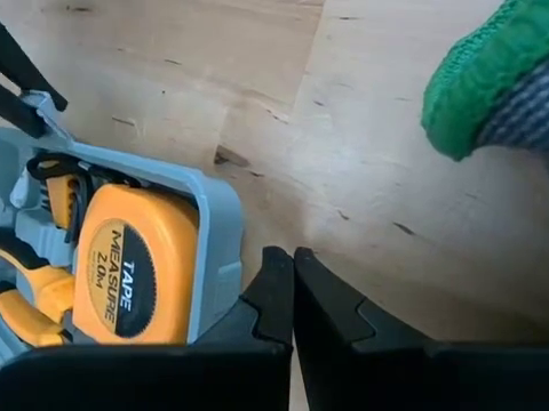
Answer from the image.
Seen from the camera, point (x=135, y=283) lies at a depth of 11 cm.
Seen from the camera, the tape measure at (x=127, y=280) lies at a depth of 12 cm.
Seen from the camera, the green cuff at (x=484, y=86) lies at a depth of 6 cm.
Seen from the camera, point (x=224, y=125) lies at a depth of 13 cm.
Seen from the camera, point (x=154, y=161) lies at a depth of 11 cm.
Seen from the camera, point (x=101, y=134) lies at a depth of 18 cm.
